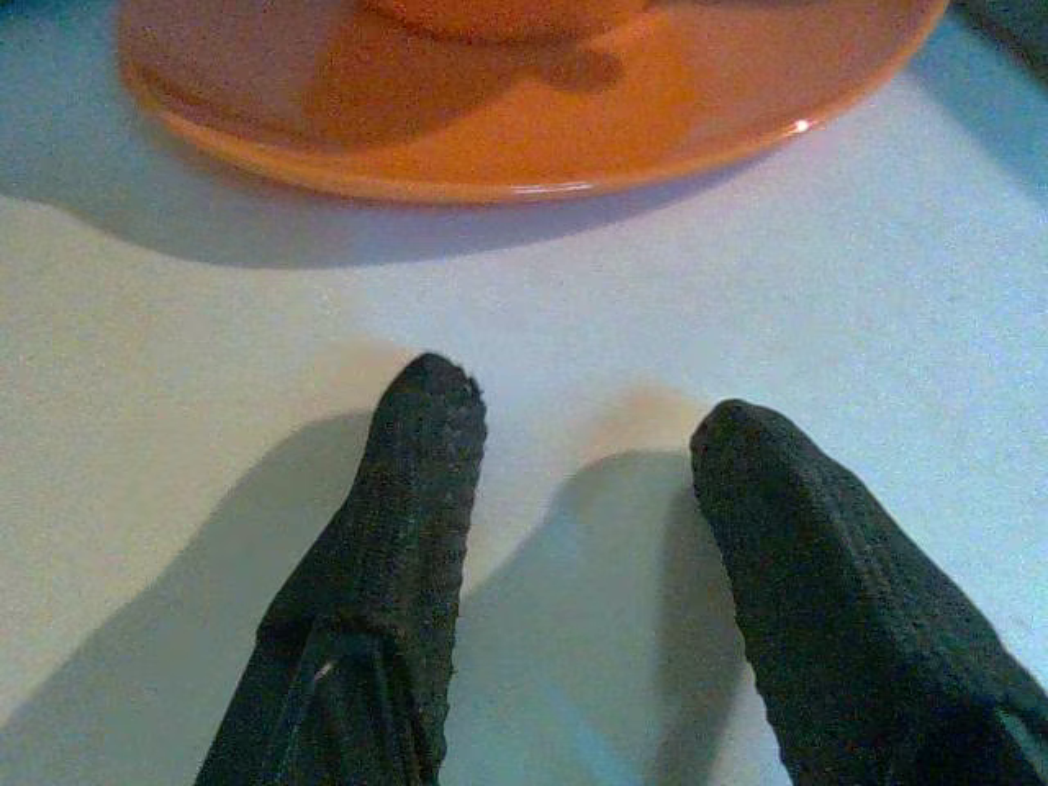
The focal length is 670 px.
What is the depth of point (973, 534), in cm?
10.7
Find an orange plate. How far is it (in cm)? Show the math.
Pixel: (524, 115)
Endpoints: (140, 102), (853, 102)
Size in pixels = 853 − 140 = 713 px
Real size ≈ 15.6 cm
Distance from the camera = focal length × real size / size in pixels = 670 × 15.6 / 713 = 14.7 cm
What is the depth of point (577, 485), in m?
0.108
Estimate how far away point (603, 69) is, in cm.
16.8
